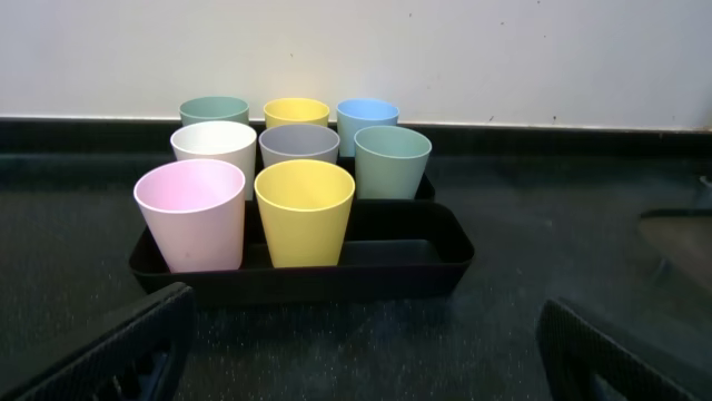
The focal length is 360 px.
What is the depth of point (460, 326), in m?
0.29
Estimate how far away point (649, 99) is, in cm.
55.5
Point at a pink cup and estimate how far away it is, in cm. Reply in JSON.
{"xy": [189, 194], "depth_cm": 30.9}
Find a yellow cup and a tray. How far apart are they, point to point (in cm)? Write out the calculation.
Yellow cup: at (305, 187), depth ≈ 32.8 cm
Tray: at (408, 251), depth ≈ 36.2 cm
Gap in the image plane ≈ 11.8 cm
Depth gap = 36.2 − 32.8 = 3.4 cm
Distance = √(gap in the image plane² + depth gap²) = √(11.8² + 3.4²) = 12.3 cm
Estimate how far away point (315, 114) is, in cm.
46.1
